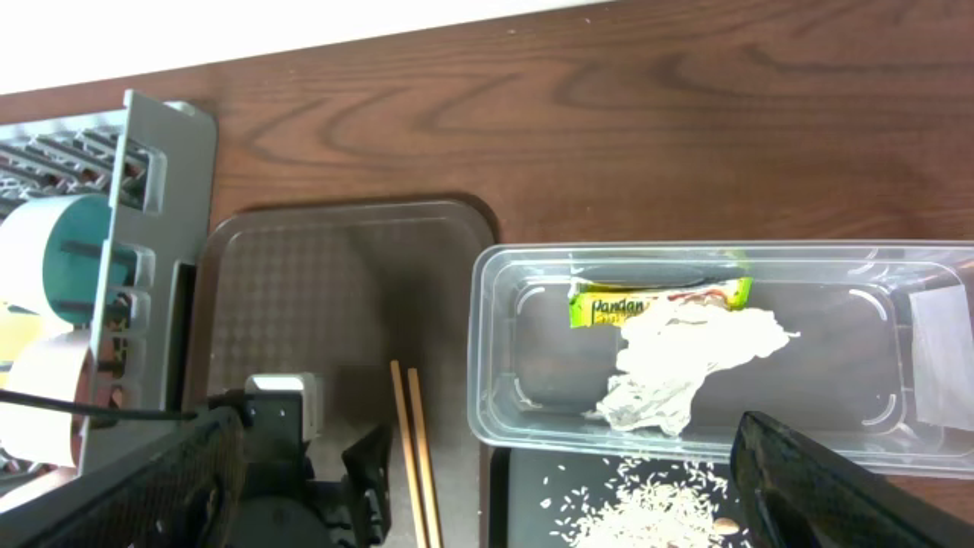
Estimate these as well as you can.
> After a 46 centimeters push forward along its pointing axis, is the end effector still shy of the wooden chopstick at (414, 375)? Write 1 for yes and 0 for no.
0
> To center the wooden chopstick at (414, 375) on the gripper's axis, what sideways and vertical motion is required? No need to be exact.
0.06 meters left and 0.19 meters down.
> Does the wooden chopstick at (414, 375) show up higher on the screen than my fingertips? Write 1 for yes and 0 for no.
1.
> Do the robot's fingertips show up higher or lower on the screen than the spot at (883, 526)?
Higher.
